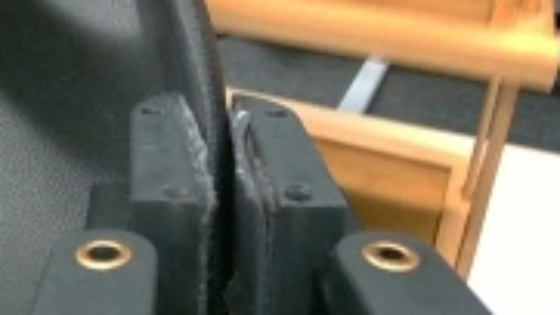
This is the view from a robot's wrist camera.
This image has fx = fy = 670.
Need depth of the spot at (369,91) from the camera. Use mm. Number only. 1889
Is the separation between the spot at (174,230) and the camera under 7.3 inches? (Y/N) Y
